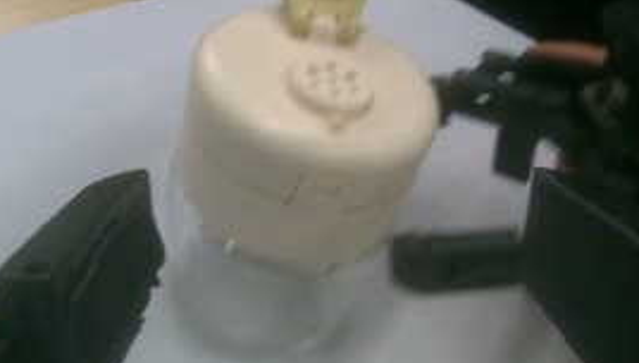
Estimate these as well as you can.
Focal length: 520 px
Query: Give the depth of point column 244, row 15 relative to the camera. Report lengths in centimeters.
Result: 16.0 centimeters
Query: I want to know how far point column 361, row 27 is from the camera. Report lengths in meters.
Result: 0.173 meters
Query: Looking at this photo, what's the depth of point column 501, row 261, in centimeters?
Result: 15.9 centimeters
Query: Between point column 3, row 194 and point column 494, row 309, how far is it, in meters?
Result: 0.238 meters
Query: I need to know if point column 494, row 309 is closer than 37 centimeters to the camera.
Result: Yes
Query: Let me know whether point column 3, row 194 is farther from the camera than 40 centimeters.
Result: No
